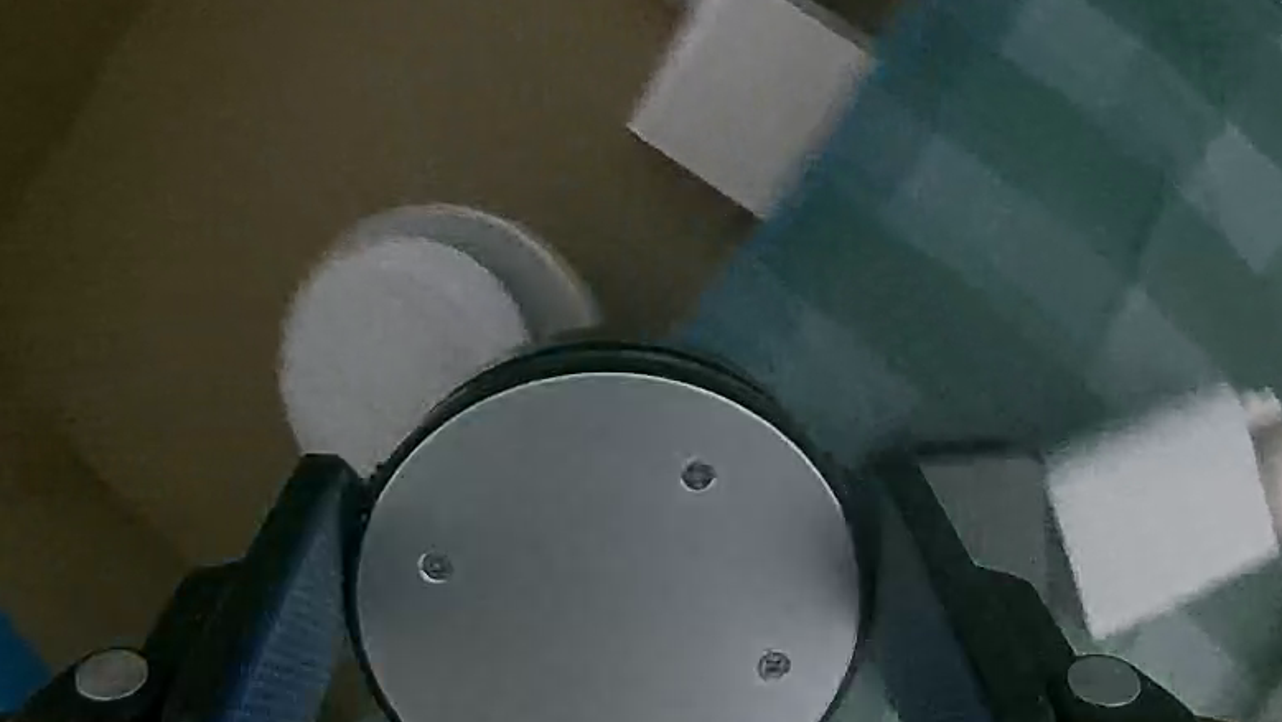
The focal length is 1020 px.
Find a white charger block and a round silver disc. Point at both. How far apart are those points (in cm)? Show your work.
White charger block: at (752, 84), depth ≈ 25.0 cm
Round silver disc: at (633, 614), depth ≈ 10.8 cm
Gap in the image plane ≈ 8.5 cm
Depth gap = 25.0 − 10.8 = 14.2 cm
Total distance = √(gap in the image plane² + depth gap²) = √(8.5² + 14.2²) = 16.5 cm
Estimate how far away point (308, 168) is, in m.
0.30
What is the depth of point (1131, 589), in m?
0.23
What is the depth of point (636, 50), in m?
0.29
